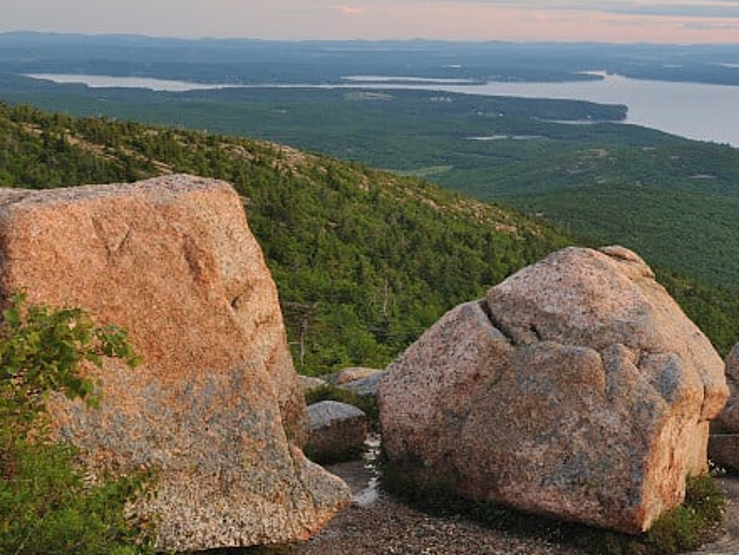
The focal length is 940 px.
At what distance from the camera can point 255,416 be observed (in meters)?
12.8

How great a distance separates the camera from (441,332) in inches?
672

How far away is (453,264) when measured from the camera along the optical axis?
60914 millimetres

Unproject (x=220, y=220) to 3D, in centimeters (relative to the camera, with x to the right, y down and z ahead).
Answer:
(-228, -88, 1473)

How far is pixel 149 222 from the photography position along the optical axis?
13593 millimetres

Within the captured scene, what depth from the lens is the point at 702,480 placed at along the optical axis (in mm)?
16698

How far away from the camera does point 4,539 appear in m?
8.17

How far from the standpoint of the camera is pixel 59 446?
9794mm

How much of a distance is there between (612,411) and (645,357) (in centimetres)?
158

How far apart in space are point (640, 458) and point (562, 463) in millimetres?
1229

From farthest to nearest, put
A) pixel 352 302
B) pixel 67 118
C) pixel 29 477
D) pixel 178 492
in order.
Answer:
pixel 67 118 > pixel 352 302 > pixel 178 492 > pixel 29 477

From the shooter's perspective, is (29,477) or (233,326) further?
(233,326)

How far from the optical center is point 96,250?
42.5ft

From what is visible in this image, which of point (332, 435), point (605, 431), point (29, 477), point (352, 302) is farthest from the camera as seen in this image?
point (352, 302)

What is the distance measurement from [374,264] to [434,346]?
4055cm

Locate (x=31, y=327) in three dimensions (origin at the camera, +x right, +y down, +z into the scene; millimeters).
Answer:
(-2752, 407, 7954)

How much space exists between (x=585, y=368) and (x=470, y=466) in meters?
2.51

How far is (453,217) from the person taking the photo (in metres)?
75.2

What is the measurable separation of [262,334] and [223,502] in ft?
14.9

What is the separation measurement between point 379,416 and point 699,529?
21.0ft

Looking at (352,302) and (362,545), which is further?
(352,302)

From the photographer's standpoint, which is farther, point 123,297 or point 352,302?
point 352,302

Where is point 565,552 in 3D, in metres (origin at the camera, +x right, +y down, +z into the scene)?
(2.99, 4.18, 14.26)
